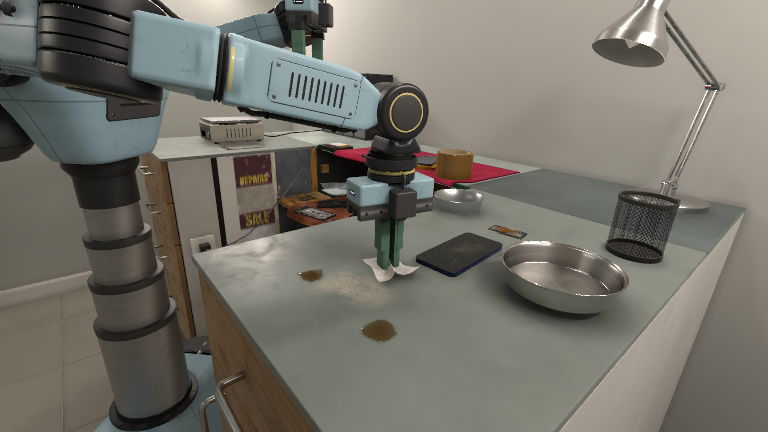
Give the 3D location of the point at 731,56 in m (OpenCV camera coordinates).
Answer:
(0.821, -0.377, 0.859)

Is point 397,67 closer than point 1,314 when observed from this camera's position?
Yes

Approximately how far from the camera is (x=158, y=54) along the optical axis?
0.322 metres

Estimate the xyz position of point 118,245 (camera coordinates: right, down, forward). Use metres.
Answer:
(-0.542, 0.060, 0.742)

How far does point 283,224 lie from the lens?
1.555 m

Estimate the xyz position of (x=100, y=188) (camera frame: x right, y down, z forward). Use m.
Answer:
(-0.550, -0.053, 0.704)

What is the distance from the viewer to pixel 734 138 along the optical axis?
0.882 m

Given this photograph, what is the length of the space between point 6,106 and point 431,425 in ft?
2.591

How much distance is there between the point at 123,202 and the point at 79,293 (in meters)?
1.810

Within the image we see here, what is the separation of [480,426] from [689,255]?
1.813 ft

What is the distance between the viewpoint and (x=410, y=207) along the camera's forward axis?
1.529 ft

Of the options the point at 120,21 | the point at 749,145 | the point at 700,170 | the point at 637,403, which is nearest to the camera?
the point at 120,21

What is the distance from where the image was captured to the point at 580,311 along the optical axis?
41.7cm

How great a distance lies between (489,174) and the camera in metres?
1.128

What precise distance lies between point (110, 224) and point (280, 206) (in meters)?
0.799

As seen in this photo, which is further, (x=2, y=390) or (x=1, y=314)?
(x=1, y=314)

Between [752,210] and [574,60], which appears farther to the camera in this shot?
[574,60]

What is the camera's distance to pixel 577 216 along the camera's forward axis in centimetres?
78.3

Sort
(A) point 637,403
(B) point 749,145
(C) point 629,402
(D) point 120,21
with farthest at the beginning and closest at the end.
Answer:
(B) point 749,145 > (A) point 637,403 > (C) point 629,402 > (D) point 120,21

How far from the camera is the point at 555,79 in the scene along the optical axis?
3.848ft

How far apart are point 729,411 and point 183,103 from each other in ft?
8.841

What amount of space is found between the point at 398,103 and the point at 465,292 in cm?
25.4

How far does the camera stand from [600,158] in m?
1.117
